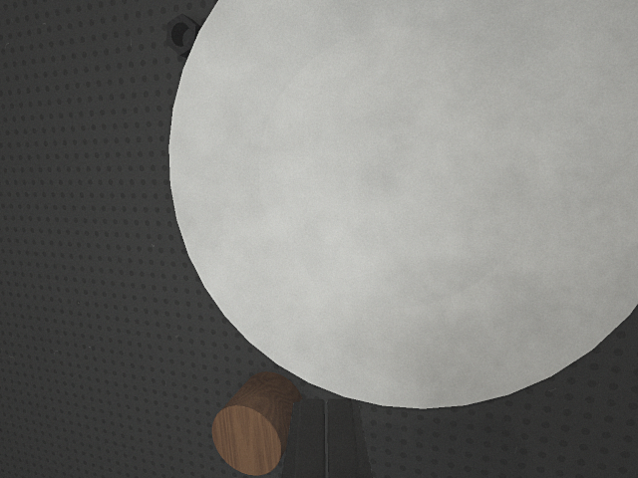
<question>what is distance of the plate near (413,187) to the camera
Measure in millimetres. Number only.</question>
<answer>201</answer>
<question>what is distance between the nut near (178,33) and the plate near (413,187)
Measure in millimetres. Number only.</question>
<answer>165</answer>
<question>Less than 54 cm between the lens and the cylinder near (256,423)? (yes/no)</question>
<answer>yes</answer>
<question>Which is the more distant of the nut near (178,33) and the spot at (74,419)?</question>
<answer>spot at (74,419)</answer>
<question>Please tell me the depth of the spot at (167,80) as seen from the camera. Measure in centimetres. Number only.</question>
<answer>24</answer>
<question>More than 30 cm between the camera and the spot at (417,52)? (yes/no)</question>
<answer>no</answer>
